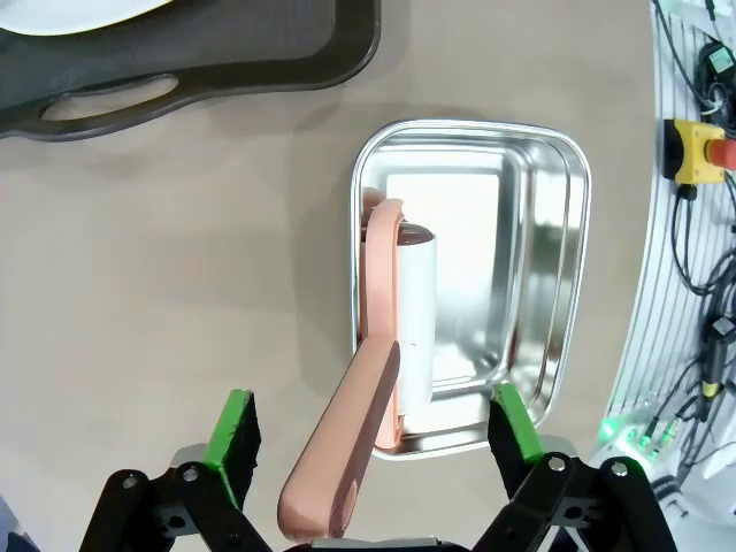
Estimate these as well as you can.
Please tell me the depth of the spot at pixel [146, 179] as seen from the camera. No need to be exact. Write numbers in words.
Two hundred six millimetres.

whether the spot at pixel [420, 20] is farther from the viewer than the spot at pixel [374, 527]
No.

how far away is the spot at pixel [246, 22] from the camera in this shot
No need to be exact. Write numbers in words.
One hundred eighty-eight millimetres.

Give me the range from the camera to the spot at pixel [338, 166]. No need to be exact. Write numbers in words.
Two hundred twenty-five millimetres.

Where along the depth axis is the spot at pixel [312, 193], counting from the camera? No need to be exact. Write numbers in words.
Two hundred twenty-eight millimetres.

distance camera the spot at pixel [244, 50]
No need to be exact. Write numbers in words.
One hundred ninety-three millimetres.

